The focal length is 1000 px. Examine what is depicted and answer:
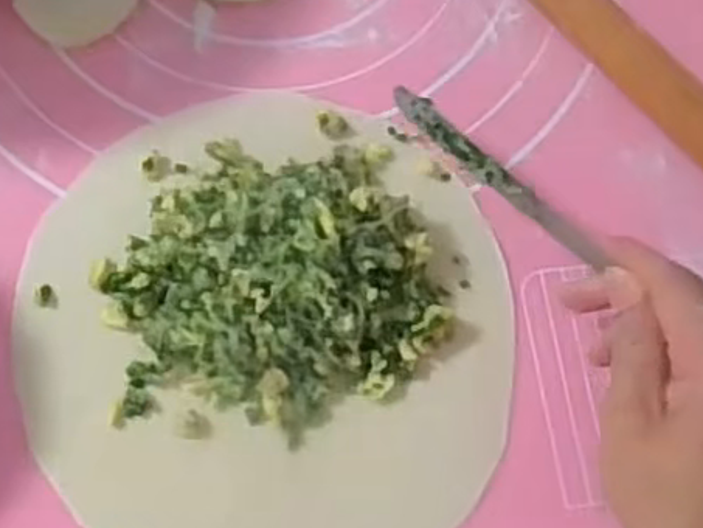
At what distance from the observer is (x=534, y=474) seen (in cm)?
40.9

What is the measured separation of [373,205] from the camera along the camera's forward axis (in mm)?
405

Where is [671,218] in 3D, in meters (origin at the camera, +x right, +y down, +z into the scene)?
(0.139, -0.022, 0.446)

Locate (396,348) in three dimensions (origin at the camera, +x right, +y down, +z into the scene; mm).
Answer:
(17, 32, 407)

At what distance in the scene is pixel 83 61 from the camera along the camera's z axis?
1.459 ft

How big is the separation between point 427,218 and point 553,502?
0.404ft

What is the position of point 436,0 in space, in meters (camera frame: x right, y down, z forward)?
(0.040, -0.127, 0.468)

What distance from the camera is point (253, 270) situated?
39.0 cm

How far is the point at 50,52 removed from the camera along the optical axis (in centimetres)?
44.4

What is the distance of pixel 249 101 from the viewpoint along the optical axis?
446 mm

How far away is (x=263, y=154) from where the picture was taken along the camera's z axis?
43.2cm

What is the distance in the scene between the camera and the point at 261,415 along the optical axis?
40.1 centimetres

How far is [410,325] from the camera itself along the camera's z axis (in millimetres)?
406
